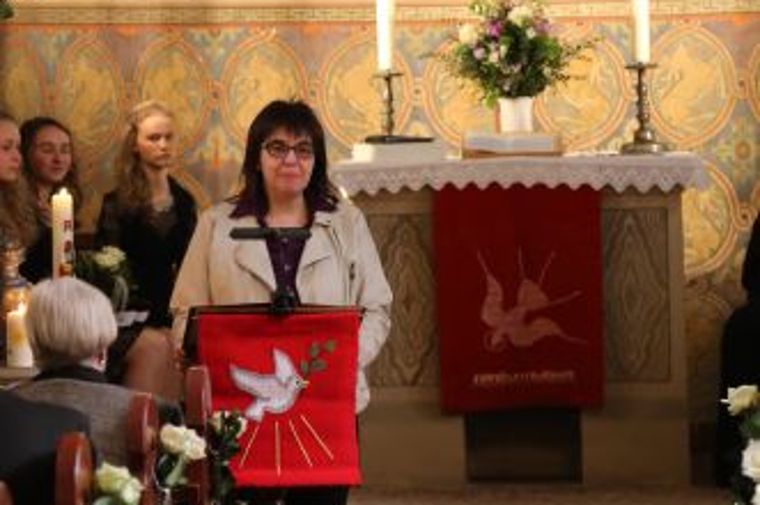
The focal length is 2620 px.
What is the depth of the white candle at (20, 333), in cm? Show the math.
Endpoints: (13, 309), (21, 369)
True size: about 18.2 cm
Size in the image = sqrt((21 - 13)^2 + (369 - 309)^2) = 61 px
Depth = focal length * true size / size in the image = 2620 * 18.2 / 61 = 781.7 cm
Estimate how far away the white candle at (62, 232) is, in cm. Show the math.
Endpoints: (62, 188), (63, 277)
True size: about 27.3 cm
Size in the image = sqrt((63 - 62)^2 + (277 - 188)^2) = 89 px
Depth = focal length * true size / size in the image = 2620 * 27.3 / 89 = 803.7 cm
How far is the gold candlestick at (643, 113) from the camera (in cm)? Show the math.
Endpoints: (643, 62), (643, 154)
True size: about 34.1 cm
Size in the image = 154 - 62 = 92 px
Depth = focal length * true size / size in the image = 2620 * 34.1 / 92 = 971.1 cm
